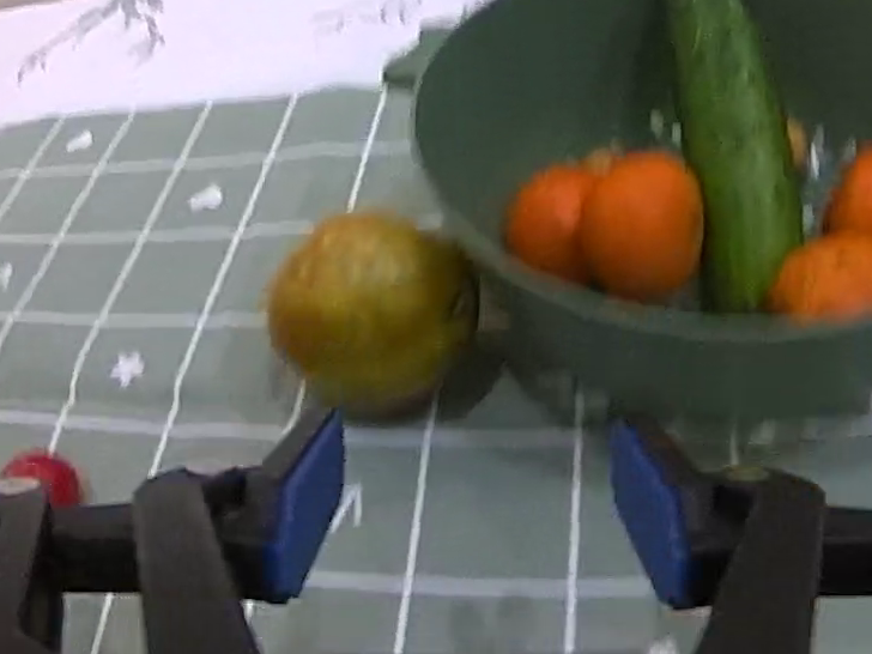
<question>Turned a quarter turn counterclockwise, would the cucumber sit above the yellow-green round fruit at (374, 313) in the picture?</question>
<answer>yes</answer>
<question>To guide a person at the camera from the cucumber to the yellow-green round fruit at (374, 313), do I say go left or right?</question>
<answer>left</answer>
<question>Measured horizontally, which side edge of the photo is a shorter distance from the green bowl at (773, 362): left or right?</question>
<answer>right</answer>
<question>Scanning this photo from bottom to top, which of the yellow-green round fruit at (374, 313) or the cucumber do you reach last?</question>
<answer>the cucumber</answer>
